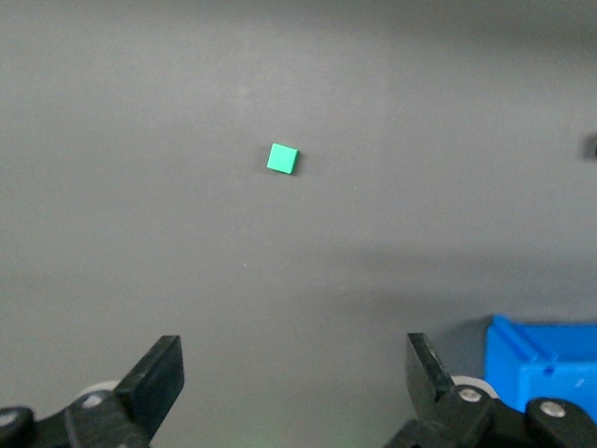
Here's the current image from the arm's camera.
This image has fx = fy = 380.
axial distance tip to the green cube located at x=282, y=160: 39.7 cm.
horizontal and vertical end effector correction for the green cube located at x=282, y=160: 4.4 cm to the left / 10.6 cm up.
